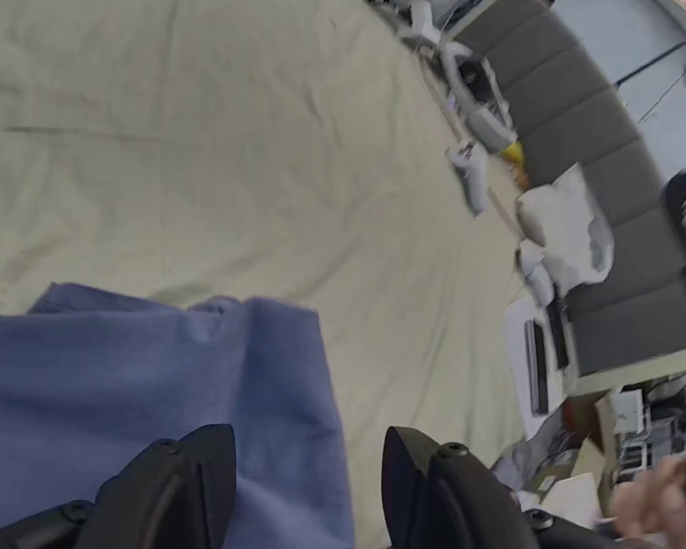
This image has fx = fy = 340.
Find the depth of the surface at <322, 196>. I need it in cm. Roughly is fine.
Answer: Its depth is about 33 centimetres.
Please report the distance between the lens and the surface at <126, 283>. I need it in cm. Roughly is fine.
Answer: It's about 19 centimetres away.
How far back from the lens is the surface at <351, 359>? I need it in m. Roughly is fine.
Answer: Close to 0.29 metres.
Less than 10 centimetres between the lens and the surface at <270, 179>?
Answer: No.
